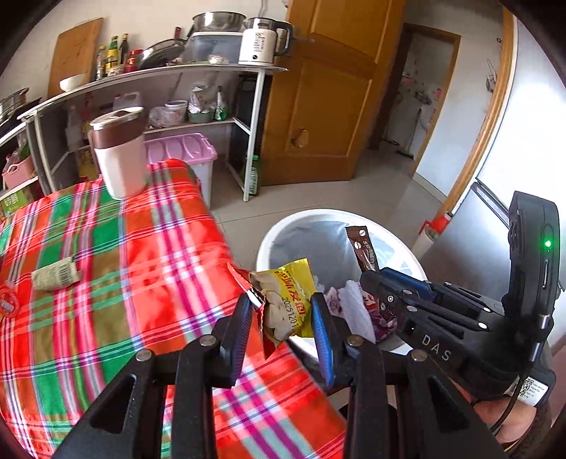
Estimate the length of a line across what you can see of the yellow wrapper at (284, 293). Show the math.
Actual size ≈ 3.7 cm
Edge pixels: (278, 268), (296, 335)
Size in pixels = sqrt((296 - 278)^2 + (335 - 268)^2) = 69 px
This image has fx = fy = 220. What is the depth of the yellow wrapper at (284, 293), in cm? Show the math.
Depth = focal length * actual size / size in pixels = 220 * 3.7 / 69 = 11.8 cm
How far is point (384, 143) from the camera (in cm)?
256.2
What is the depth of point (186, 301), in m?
0.19
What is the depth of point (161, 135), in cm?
93.6
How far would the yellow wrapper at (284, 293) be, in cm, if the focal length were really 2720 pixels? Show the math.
Depth = focal length * actual size / size in pixels = 2720 * 3.7 / 69 = 145.9 cm
